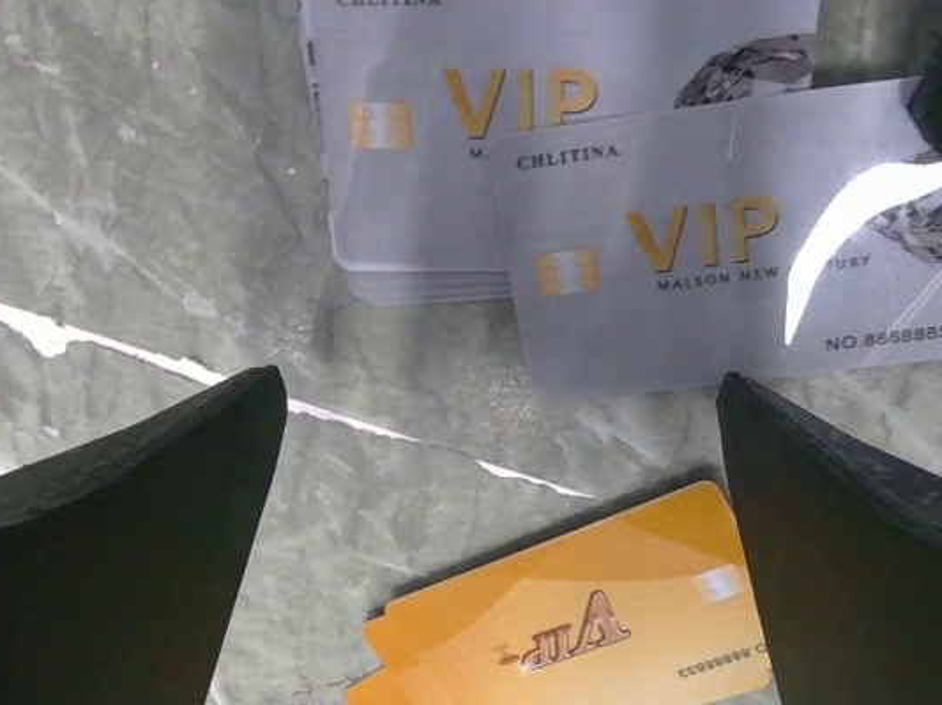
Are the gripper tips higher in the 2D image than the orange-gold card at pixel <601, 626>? Yes
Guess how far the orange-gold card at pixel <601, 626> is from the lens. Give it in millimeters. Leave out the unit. 177
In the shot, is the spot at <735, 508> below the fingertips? Yes
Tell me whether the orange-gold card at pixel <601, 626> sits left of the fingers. No
